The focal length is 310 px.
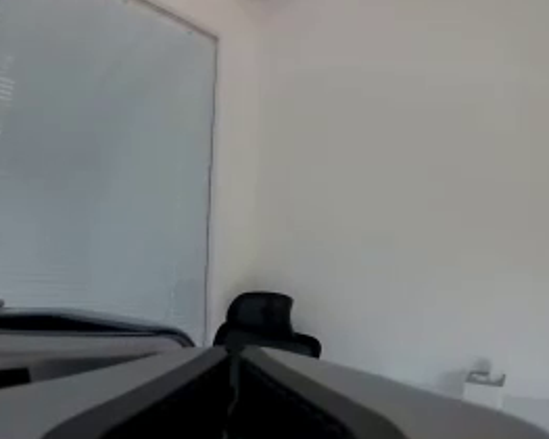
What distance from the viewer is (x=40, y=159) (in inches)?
39.16

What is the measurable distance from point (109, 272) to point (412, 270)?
4.039 ft

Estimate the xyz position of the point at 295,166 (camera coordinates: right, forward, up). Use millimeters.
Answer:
(113, 1649, 279)

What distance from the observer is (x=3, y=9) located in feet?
2.712

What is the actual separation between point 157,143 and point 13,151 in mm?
632

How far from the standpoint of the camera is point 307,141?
5.258ft

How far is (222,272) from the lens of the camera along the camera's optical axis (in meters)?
1.628

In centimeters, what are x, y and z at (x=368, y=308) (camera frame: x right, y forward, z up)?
(40.6, 133.8, -38.1)

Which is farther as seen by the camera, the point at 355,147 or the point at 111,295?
the point at 355,147

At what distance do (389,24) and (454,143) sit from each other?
653mm

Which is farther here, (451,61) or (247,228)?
(247,228)

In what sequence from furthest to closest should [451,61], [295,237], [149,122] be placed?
[295,237] > [149,122] > [451,61]

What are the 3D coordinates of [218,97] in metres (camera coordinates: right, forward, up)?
(-0.303, 1.639, 0.676)

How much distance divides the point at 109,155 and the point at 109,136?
8.4 centimetres

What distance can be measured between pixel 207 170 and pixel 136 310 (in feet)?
2.520

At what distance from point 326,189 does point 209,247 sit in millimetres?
650

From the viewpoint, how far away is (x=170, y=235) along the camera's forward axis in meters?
1.416

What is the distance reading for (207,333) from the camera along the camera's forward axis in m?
1.552

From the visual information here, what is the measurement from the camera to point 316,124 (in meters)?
1.571

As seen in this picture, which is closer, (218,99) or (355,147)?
(355,147)

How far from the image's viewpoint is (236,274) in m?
1.694

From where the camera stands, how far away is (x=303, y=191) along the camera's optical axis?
5.254 feet

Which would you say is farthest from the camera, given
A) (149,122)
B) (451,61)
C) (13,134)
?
(149,122)
